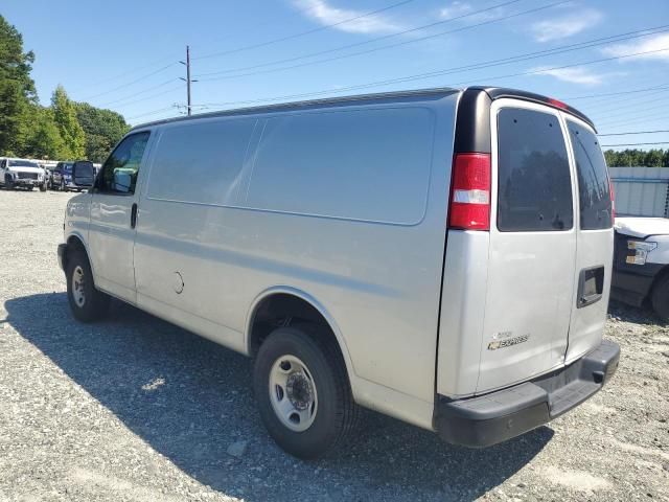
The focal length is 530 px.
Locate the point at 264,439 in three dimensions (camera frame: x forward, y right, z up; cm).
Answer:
(362, -48, -130)

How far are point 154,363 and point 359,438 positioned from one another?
2.27 m

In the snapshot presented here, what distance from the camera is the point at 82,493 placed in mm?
2959

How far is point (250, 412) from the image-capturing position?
4023 mm

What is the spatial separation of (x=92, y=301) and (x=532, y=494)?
4809mm

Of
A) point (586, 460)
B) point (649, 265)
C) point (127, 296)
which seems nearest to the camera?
point (586, 460)

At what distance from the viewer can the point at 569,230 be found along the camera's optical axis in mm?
3012

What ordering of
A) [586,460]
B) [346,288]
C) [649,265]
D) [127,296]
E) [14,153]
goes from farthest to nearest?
[14,153] → [649,265] → [127,296] → [586,460] → [346,288]

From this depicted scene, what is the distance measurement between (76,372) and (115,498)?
6.63 feet

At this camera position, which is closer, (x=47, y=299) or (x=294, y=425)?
(x=294, y=425)

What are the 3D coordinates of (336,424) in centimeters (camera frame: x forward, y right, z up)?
(308, 1, -101)

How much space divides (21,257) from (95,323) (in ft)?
17.7

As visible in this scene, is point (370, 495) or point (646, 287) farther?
point (646, 287)

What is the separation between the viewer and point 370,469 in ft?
10.8

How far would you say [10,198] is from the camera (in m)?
26.9

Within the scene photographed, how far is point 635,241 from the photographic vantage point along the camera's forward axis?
273 inches

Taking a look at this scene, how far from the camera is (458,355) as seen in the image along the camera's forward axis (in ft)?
8.18

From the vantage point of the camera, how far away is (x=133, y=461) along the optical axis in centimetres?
329

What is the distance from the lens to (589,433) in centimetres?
389

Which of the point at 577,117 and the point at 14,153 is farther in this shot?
the point at 14,153

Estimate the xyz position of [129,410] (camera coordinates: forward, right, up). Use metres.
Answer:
(3.96, -1.54, -1.20)

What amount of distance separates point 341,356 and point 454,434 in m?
0.86

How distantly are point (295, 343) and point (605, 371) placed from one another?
197cm
